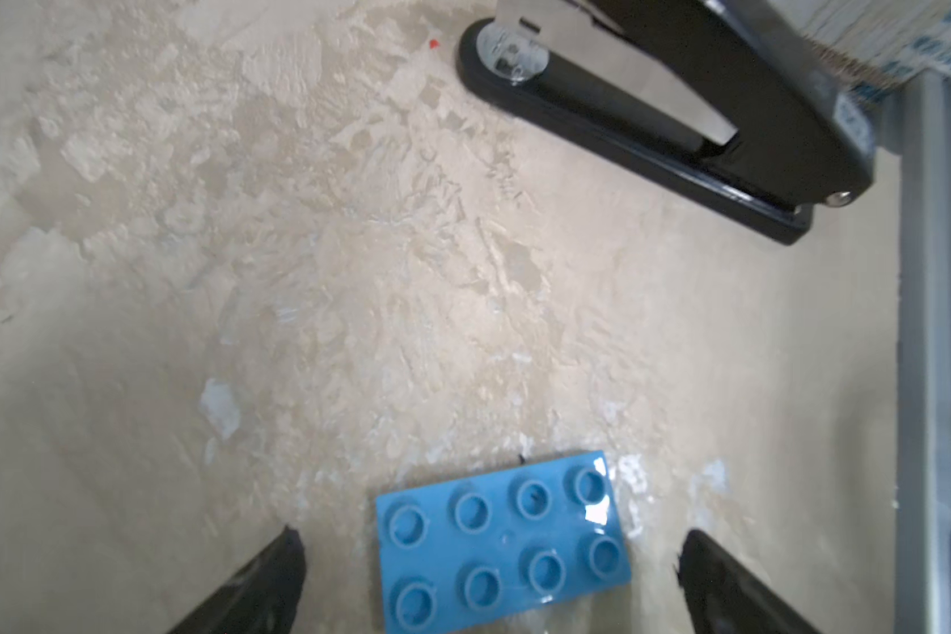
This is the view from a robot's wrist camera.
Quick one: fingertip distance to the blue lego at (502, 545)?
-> 6 mm.
